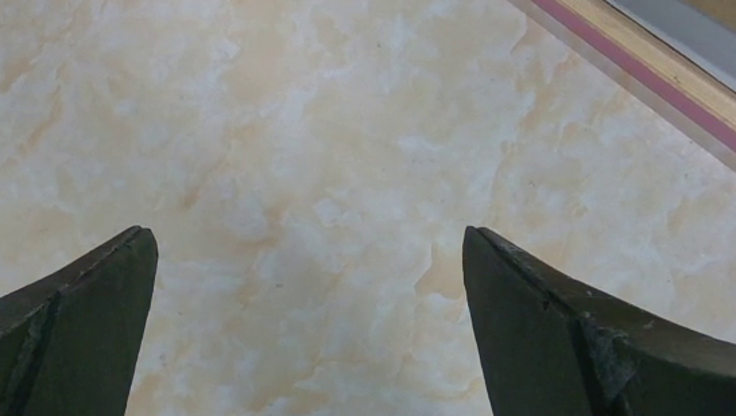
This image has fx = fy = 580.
- straight-line distance the spot at pixel (476, 282) to the spot at pixel (499, 185) (mm): 207
- viewer distance to the spot at pixel (667, 14) (mm): 336
- distance the spot at pixel (181, 304) to the spot at pixel (150, 206) (mm): 69
- the spot at pixel (476, 282) depth value (mm): 143
- the spot at pixel (150, 206) observed depth (mm): 377
- 3D distance between the spot at pixel (622, 80) and the spot at pixel (301, 203) (mm): 197
